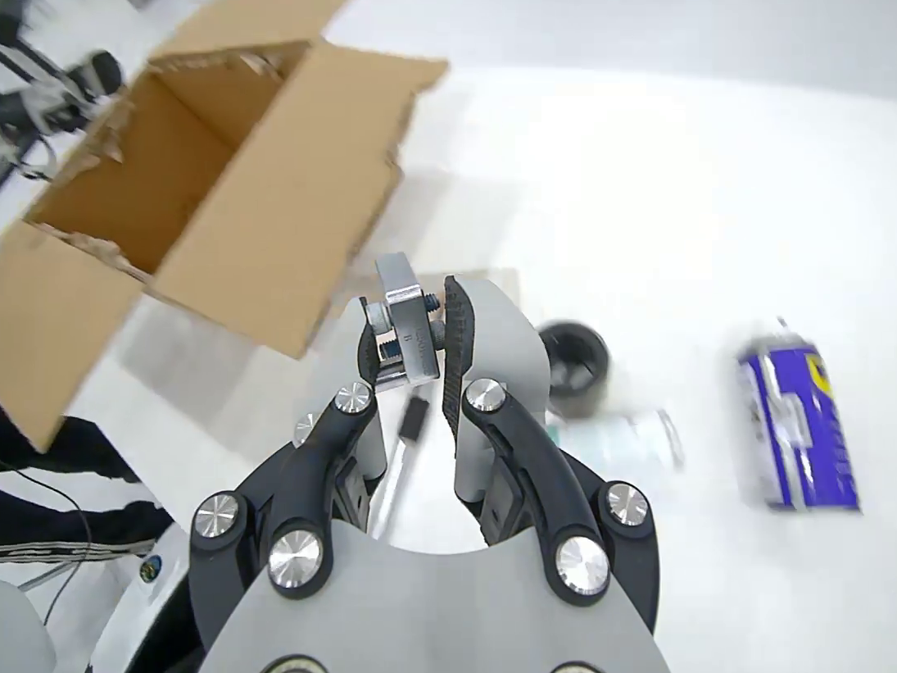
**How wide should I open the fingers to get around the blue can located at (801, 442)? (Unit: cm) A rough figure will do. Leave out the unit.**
4

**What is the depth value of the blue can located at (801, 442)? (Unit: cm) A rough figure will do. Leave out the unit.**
20

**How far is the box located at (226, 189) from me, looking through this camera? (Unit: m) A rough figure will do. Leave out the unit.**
0.27

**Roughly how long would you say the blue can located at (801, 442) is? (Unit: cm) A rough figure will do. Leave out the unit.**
9

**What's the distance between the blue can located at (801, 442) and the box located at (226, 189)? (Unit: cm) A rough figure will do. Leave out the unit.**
38

